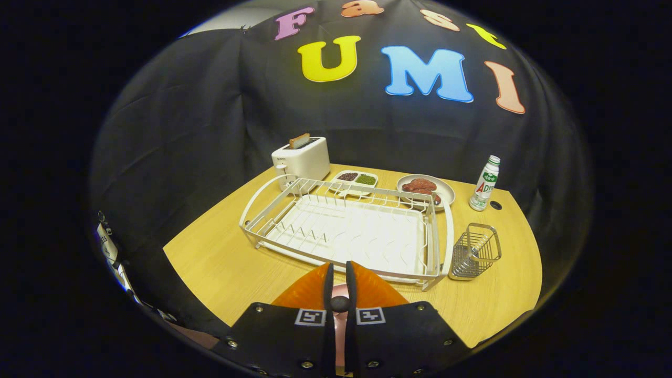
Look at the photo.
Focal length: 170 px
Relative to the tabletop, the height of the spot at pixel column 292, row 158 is 162 millimeters.
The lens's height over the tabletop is 313 millimeters.
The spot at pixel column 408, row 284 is 0 millimeters above the tabletop.
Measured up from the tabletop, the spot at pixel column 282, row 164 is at 144 millimeters.
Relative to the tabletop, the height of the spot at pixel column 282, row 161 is 154 millimeters.
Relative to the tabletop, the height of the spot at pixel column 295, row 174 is 102 millimeters.
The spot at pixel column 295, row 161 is 151 millimeters above the tabletop.
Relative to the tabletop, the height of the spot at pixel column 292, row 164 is 143 millimeters.
